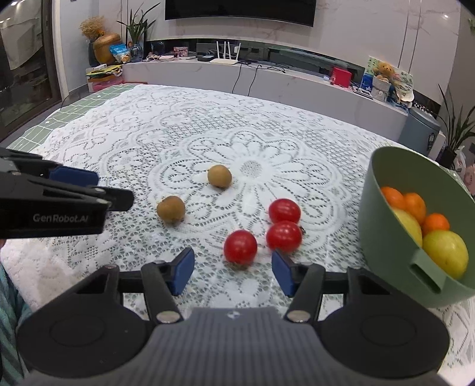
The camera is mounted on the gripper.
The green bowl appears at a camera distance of 13.2 centimeters.
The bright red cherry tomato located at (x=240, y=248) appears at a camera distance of 17.4 centimeters.
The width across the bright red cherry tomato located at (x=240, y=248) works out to 2.7 centimeters.
